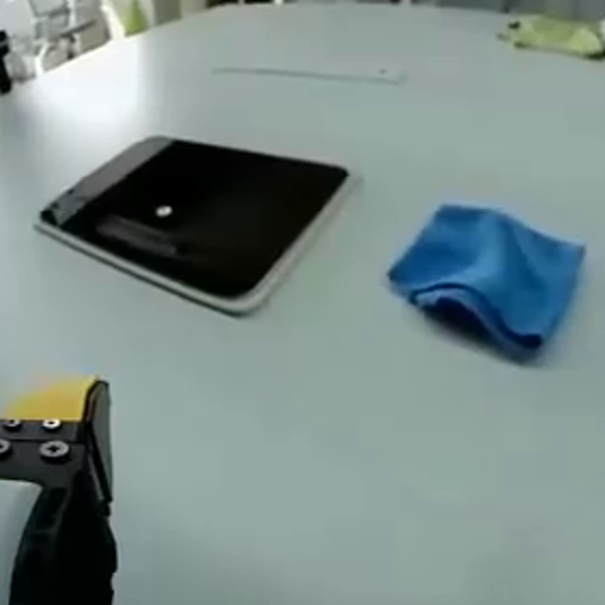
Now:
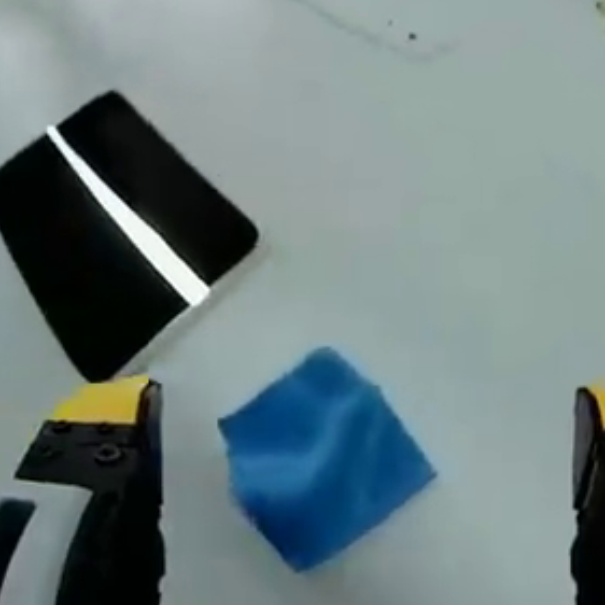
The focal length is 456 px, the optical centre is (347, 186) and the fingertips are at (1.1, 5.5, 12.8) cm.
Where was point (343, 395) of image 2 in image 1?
[479, 218]
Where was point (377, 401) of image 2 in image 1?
[506, 217]
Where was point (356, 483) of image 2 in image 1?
[533, 265]
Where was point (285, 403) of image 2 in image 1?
[437, 241]
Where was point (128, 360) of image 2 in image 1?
[269, 268]
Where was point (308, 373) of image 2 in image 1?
[445, 217]
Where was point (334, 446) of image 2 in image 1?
[498, 244]
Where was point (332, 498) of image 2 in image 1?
[521, 285]
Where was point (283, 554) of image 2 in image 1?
[493, 339]
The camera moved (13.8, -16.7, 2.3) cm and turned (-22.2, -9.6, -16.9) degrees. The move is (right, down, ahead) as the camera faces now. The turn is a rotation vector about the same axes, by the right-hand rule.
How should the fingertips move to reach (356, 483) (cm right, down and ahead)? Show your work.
Same point in image 1: (533, 265)
Lens distortion: too large to triangulate
Estimated depth ≈ 20.2 cm
Right of the camera ≈ 0.5 cm
Down from the camera ≈ 15.5 cm
Offset = (right, down, depth) - fingertips = (0.5, 15.5, 20.2) - (1.1, 5.5, 12.8) = (-0.6, 10.0, 7.4) cm
Between the fingers? no
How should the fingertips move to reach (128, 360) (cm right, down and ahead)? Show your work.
Same point in image 1: (269, 268)
Lens distortion: too large to triangulate
Estimated depth ≈ 24.3 cm
Right of the camera ≈ -13.5 cm
Down from the camera ≈ 10.8 cm
Offset = (right, down, depth) - fingertips = (-13.5, 10.8, 24.3) - (1.1, 5.5, 12.8) = (-14.6, 5.3, 11.5) cm
Between the fingers? no
